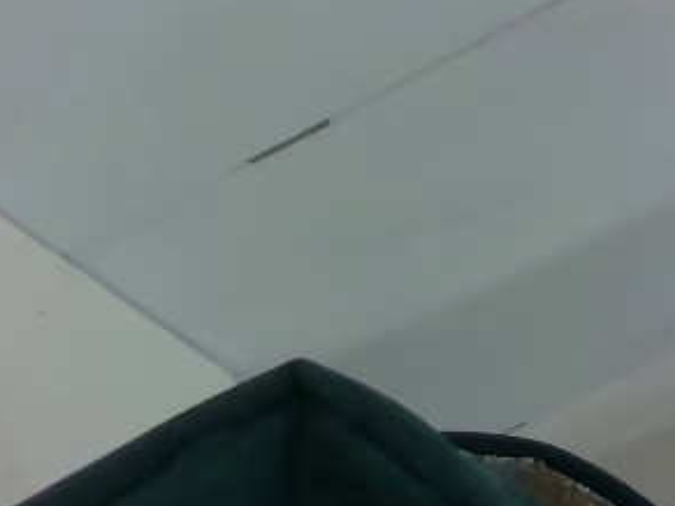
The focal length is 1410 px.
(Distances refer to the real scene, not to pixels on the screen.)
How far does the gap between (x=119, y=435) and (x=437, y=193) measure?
23.3 cm

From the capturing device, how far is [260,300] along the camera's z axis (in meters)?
0.818

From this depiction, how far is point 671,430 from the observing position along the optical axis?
1.540m

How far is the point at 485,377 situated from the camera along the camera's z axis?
1127 millimetres

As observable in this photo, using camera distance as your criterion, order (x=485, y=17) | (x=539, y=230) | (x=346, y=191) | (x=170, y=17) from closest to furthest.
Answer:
(x=170, y=17), (x=485, y=17), (x=346, y=191), (x=539, y=230)

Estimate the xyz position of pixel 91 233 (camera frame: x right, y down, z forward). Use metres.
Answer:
(-0.117, -0.009, 0.666)

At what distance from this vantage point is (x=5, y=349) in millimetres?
562

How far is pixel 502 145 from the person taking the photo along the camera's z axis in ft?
2.467

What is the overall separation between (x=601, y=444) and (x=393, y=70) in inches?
37.39

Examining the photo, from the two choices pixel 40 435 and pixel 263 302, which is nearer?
pixel 40 435

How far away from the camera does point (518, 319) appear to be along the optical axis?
1.029 m

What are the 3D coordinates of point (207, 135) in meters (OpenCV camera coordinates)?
(-0.057, -0.052, 0.625)

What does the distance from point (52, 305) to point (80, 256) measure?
52 mm

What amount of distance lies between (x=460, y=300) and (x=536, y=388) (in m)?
0.290

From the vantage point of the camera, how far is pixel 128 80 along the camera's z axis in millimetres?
564

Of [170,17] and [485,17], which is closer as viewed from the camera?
[170,17]

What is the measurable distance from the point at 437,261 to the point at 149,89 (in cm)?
33.0

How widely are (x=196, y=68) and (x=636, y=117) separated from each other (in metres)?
0.307

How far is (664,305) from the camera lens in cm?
113.5

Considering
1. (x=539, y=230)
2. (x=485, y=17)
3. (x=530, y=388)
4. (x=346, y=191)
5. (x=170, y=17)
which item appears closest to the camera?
(x=170, y=17)

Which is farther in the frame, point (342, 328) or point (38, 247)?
point (342, 328)

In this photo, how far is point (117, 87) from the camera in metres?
0.563

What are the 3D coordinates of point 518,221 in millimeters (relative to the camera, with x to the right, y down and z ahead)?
(109, -19, 862)
